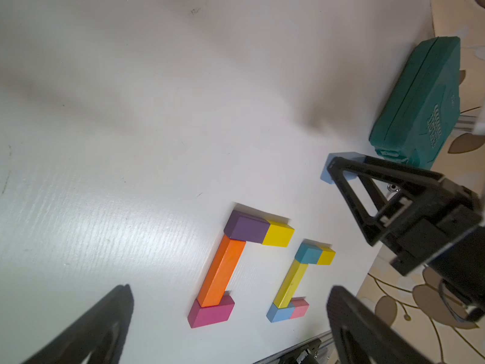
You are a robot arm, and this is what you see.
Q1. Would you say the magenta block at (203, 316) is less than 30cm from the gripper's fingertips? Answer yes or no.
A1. yes

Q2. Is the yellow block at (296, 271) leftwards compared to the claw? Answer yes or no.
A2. no

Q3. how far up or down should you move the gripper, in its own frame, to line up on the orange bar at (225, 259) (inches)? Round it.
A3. 4in down

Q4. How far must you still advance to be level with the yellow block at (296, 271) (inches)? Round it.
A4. 8in

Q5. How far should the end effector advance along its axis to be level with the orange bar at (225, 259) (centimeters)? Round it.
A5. 12cm

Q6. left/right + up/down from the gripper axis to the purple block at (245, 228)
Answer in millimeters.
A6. 19mm to the right, 71mm down

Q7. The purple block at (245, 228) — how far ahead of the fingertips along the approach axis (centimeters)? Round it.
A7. 13cm

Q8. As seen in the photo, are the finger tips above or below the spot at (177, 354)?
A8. above

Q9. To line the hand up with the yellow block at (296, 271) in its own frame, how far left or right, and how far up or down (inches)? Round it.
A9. 5in to the right, 8in down

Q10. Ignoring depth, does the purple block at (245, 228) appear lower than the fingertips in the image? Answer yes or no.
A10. no

